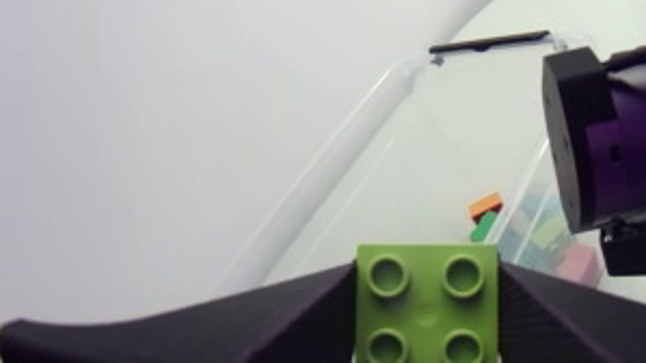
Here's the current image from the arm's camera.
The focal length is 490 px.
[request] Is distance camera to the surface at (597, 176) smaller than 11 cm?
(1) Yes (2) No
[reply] (2) No
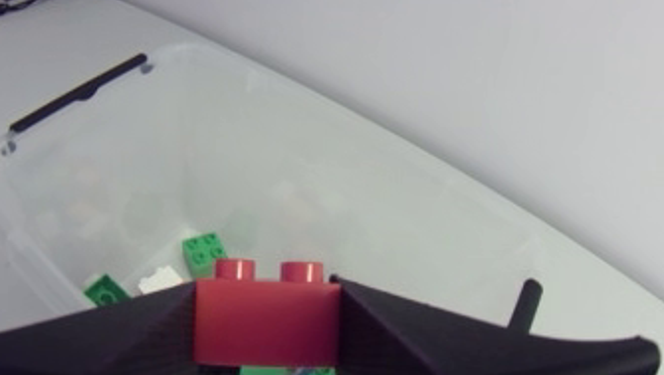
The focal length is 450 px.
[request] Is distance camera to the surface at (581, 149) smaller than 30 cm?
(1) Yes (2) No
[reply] (2) No
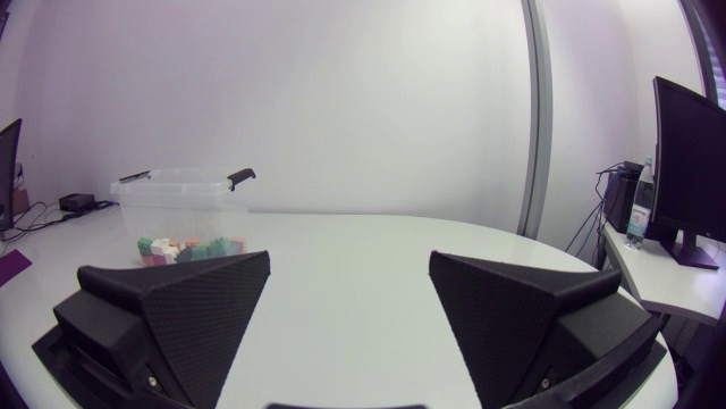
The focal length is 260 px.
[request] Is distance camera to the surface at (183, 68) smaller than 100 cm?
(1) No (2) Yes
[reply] (2) Yes
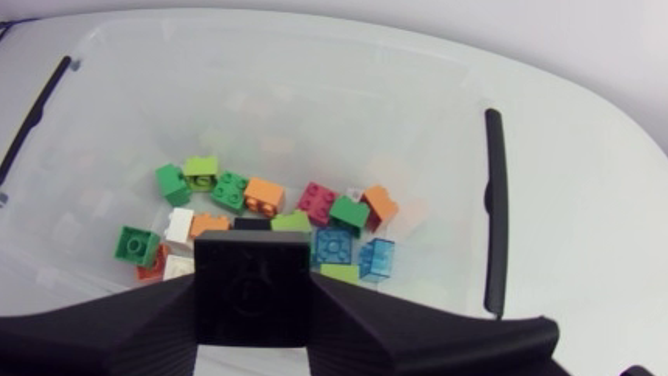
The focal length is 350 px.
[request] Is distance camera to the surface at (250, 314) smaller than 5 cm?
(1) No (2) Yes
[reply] (1) No
